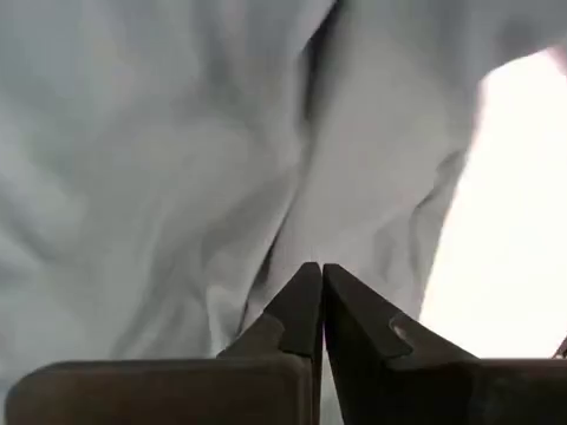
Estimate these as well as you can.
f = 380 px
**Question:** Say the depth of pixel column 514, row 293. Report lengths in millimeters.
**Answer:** Approx. 297mm.

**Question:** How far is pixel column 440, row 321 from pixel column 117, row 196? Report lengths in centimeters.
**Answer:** Approx. 24.0cm.

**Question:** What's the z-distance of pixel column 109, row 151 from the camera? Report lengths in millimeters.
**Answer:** Approx. 180mm.

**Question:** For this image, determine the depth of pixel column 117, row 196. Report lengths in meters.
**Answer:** Approx. 0.189m.

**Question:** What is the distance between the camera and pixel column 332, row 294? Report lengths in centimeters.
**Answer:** Approx. 8.7cm.

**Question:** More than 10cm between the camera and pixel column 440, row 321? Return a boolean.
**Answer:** True

